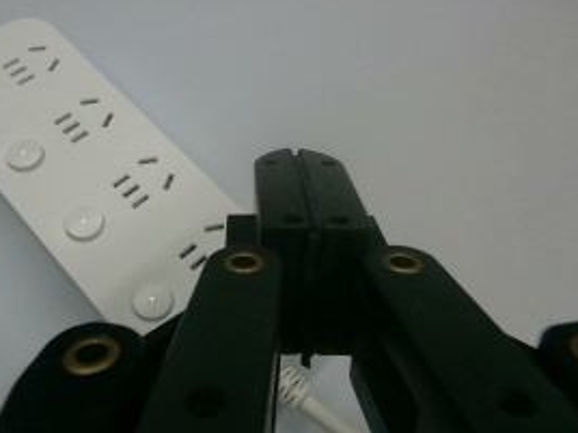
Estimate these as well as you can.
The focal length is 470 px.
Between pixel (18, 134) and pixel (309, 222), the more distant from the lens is pixel (18, 134).
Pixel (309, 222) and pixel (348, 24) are 23.8 centimetres apart.
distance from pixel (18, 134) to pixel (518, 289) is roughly 23.6 centimetres
